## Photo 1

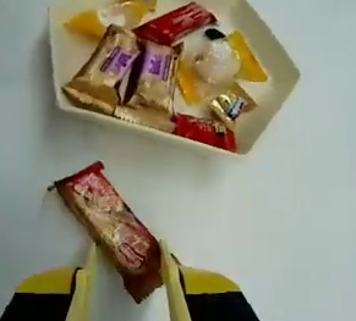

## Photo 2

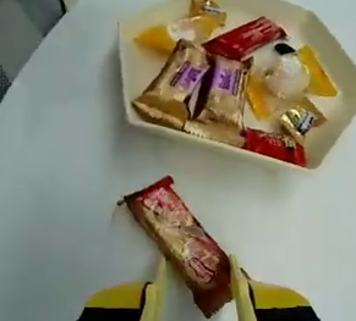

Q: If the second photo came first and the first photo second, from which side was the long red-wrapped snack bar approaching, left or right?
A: Right.
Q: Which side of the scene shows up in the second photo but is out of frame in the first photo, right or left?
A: Left.
